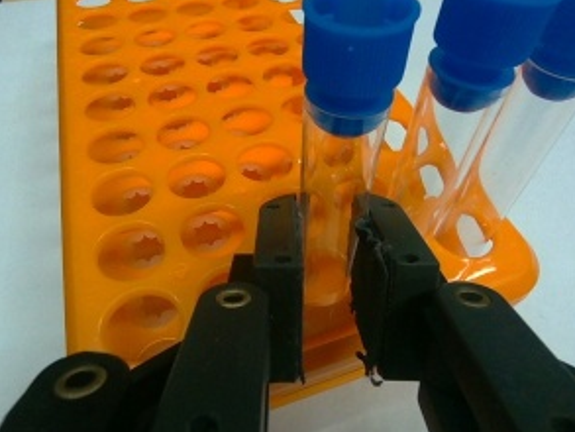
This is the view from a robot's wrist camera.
What depth does the camera see the point at (350,150) at? Give it in inches.
Roughly 2.6in from the viewpoint.

How far is the point at (570,30) from me, looking through this camera? Give it in inches.
Depth: 2.8in.

Need depth of the point at (240,144) from the camera. Give it in inches.
Looks like 5.7in.

What's the depth to the point at (397,352)? Give it in inches.
Approximately 3.1in.

Which is nearer to us in this shot, the point at (30,124) or the point at (28,374)?
The point at (28,374) is in front.

